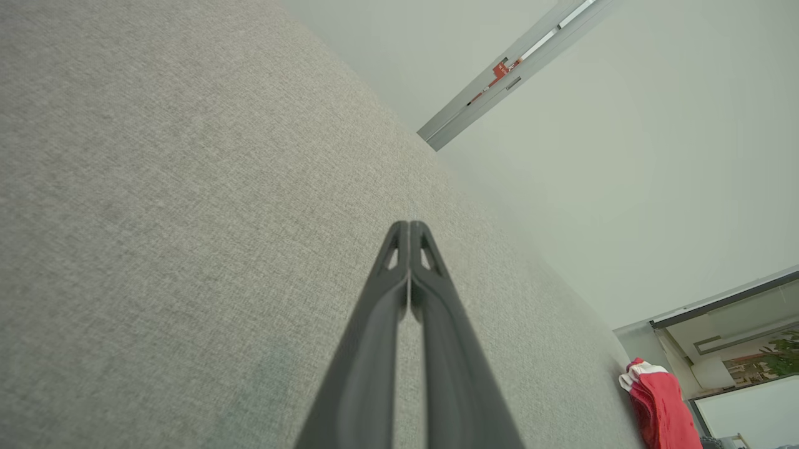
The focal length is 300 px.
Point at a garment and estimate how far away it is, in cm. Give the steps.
Position in the image: (661, 405)
Endpoints: (636, 416), (682, 398)
Apparent span = √((682 - 636)² + (416 - 398)²) = 49 px
Actual span ≈ 6.9 cm
Distance = focal length × actual span / apparent span = 300 × 6.9 / 49 = 42.2 cm
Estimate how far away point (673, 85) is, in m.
0.598
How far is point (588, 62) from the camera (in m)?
0.600
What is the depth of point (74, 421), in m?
0.094
